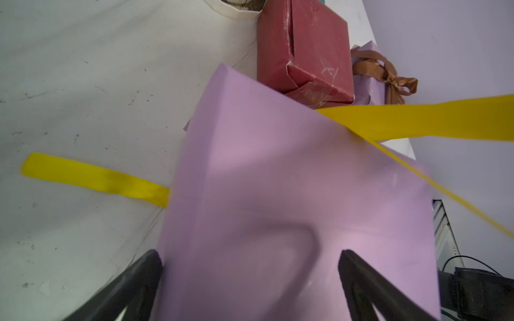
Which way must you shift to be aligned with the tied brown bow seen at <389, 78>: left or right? Should be right.
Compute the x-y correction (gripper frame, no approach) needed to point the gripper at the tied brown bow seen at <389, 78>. Shift 24.6 cm to the right and 6.2 cm up.
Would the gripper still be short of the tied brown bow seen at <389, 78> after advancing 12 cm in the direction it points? Yes
